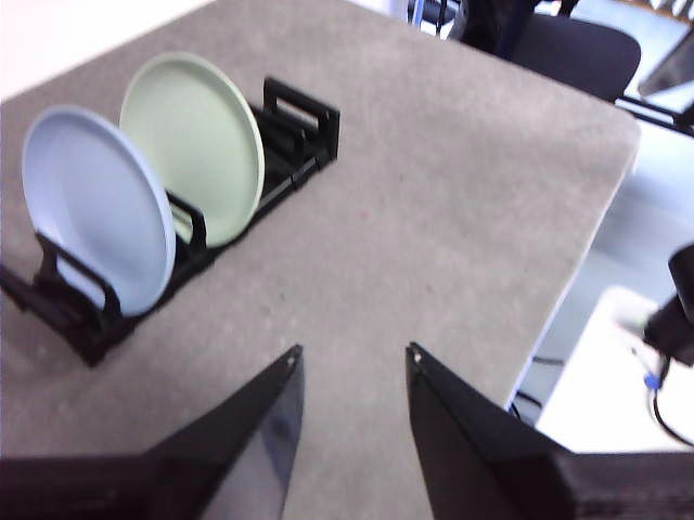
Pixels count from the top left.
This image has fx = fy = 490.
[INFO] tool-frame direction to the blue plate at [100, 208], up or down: Down.
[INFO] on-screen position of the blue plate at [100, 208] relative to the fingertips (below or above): Above.
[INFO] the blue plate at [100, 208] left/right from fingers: Left by 0.25 meters.
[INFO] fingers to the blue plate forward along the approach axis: 0.35 meters.
